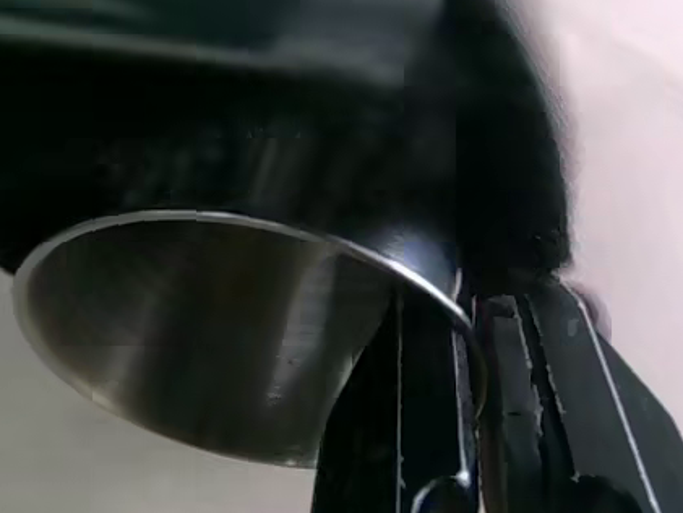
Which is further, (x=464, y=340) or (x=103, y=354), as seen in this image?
(x=103, y=354)

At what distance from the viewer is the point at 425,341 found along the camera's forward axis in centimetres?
7.1

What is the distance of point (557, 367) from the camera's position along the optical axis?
0.218 ft

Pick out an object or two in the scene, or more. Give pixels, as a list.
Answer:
- metal cup [211,330]

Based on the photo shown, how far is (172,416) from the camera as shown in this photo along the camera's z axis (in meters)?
0.102

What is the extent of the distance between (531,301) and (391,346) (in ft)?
0.059

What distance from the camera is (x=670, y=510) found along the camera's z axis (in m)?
0.055

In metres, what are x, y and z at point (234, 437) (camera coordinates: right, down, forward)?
(-0.017, 0.028, 0.105)

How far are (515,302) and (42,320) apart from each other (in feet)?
0.192

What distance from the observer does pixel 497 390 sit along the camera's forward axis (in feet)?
0.223

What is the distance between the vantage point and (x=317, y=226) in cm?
6.8

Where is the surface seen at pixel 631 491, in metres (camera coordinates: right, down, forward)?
(0.026, 0.021, 0.056)

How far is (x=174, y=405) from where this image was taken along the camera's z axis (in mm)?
103

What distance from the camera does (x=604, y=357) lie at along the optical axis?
0.068 m
